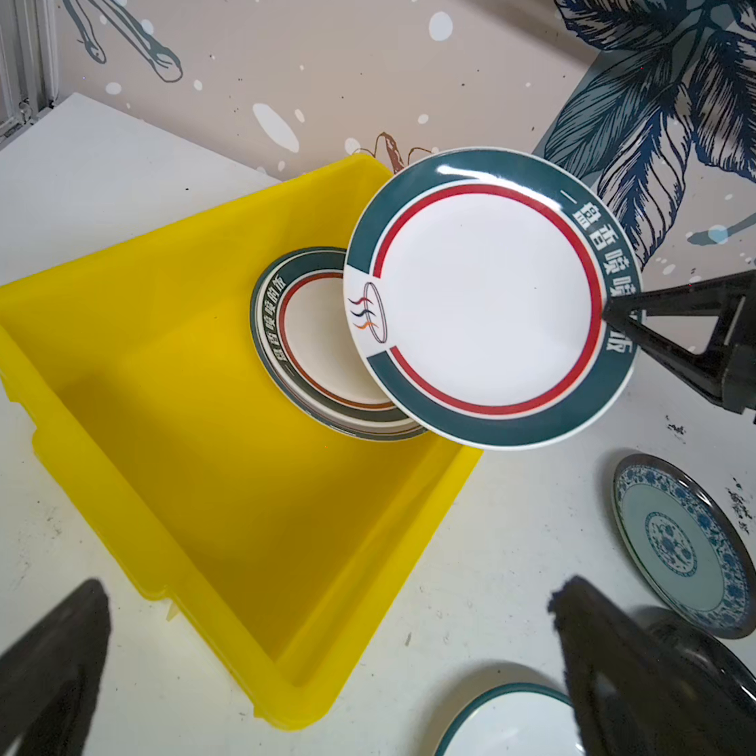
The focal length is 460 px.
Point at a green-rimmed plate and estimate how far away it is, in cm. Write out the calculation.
Pixel: (299, 327)
Endpoints: (281, 256), (362, 438)
Size in pixels = √((362 - 281)² + (438 - 256)²) = 199 px
Physical size ≈ 17.2 cm
Distance from the camera = focal length × physical size / size in pixels = 460 × 17.2 / 199 = 39.8 cm
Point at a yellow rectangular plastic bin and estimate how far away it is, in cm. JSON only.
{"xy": [267, 520], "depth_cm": 31.2}
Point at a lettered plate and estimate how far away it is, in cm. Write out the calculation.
Pixel: (489, 254)
Endpoints: (477, 446), (502, 150)
Size in pixels = √((502 - 477)² + (446 - 150)²) = 297 px
Physical size ≈ 19.7 cm
Distance from the camera = focal length × physical size / size in pixels = 460 × 19.7 / 297 = 30.5 cm
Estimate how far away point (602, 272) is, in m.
0.319
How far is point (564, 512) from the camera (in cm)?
40.8
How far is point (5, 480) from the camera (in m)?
0.274
